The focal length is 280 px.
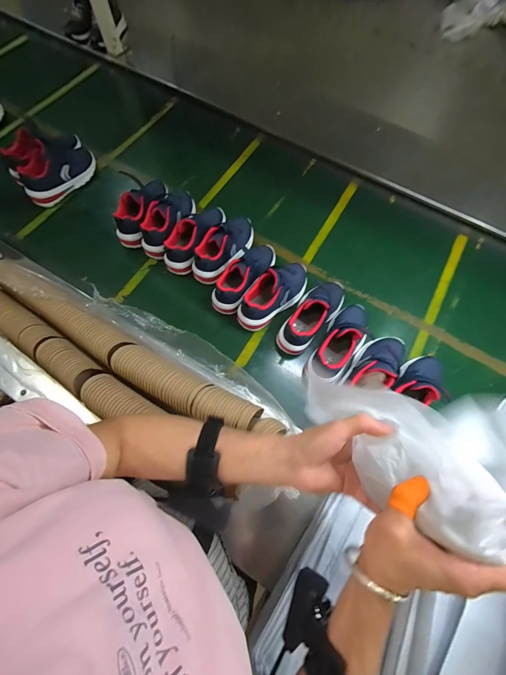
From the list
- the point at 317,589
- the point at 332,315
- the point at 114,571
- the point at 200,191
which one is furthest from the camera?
the point at 200,191

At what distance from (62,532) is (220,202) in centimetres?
81.9

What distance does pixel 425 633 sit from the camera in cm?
32.9

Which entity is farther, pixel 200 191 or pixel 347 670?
pixel 200 191

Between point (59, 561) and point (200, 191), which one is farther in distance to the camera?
point (200, 191)

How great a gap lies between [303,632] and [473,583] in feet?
0.556

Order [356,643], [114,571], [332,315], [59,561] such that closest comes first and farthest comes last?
[59,561] < [114,571] < [356,643] < [332,315]

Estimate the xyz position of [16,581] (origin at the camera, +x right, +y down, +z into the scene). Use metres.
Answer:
(-0.123, 0.127, 0.145)

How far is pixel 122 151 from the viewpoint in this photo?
0.884 m

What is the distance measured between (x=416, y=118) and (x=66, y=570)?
232.3 cm

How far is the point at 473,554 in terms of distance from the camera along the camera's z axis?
203 millimetres

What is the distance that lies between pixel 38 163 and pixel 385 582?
1.078 metres

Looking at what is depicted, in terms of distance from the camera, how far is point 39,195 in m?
0.735

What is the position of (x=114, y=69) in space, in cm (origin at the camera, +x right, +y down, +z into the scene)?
(-49.3, -95.8, 99.3)

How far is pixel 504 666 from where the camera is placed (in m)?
0.291

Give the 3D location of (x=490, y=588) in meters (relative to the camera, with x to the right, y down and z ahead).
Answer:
(0.169, 0.178, 0.198)

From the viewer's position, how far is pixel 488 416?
0.919ft

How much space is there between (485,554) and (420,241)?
2.670 ft

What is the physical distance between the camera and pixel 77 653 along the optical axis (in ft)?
0.471

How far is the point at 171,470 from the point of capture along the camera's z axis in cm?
30.5

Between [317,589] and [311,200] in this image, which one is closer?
[317,589]

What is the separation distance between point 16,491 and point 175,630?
0.146 metres

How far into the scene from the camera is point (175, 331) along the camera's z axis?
534 mm
